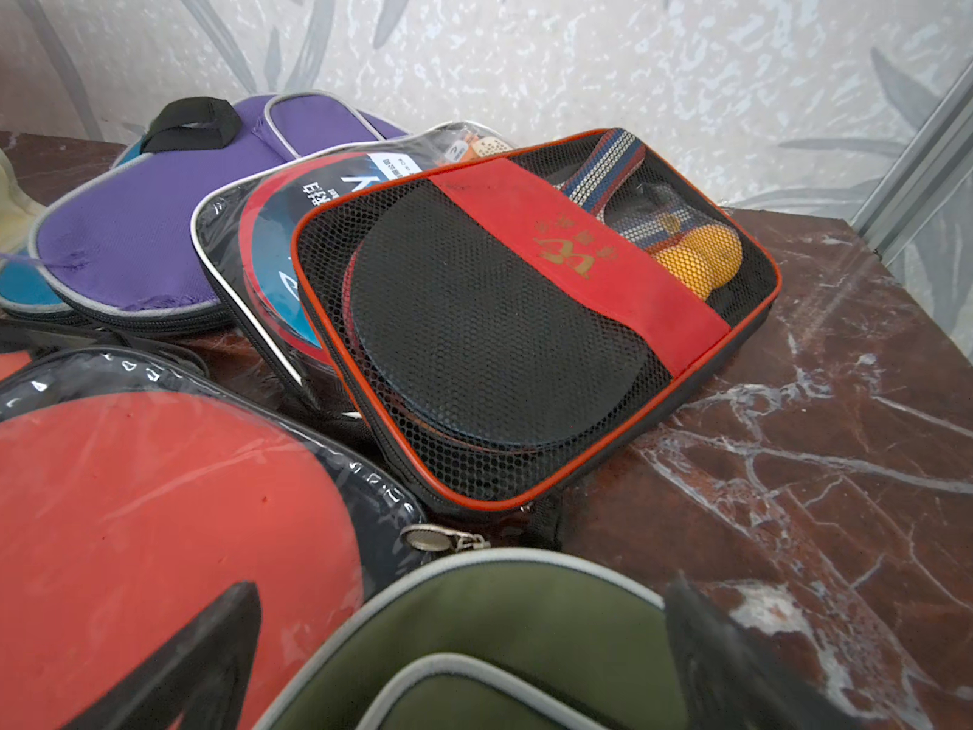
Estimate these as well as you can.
Q1. Grasp planning: width of the black strap seen at (197, 123) (metres)? Number only.
A1. 0.036

